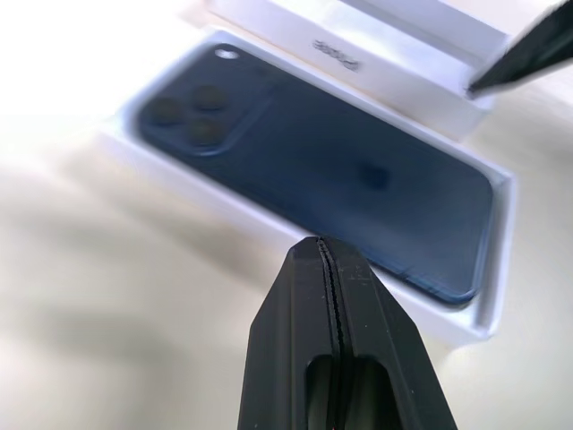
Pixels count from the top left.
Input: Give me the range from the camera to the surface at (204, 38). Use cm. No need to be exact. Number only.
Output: 18
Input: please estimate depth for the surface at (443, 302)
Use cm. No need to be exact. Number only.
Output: 12
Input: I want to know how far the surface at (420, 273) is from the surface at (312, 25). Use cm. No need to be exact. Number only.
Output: 15
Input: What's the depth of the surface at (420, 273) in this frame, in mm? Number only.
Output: 119
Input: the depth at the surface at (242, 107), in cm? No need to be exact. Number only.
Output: 15
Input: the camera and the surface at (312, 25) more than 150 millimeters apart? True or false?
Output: true
